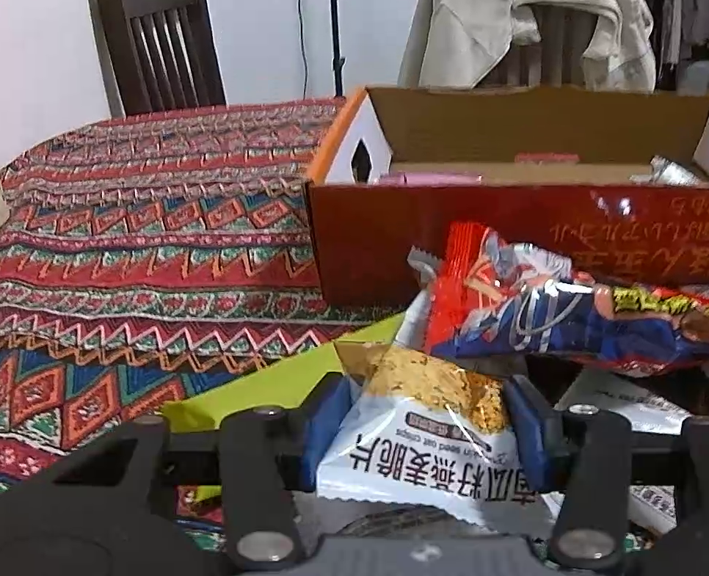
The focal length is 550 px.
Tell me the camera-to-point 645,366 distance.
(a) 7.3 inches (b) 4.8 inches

(a)

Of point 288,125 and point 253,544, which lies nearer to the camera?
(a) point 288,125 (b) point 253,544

(b)

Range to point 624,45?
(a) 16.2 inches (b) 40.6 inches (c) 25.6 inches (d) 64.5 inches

(b)

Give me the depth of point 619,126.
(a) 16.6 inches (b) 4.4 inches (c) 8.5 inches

(a)

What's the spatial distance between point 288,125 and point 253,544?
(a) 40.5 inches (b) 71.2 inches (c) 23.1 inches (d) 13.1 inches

(c)

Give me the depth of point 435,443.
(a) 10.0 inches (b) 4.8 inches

(b)

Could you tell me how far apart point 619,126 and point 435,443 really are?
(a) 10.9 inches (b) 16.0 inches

(b)

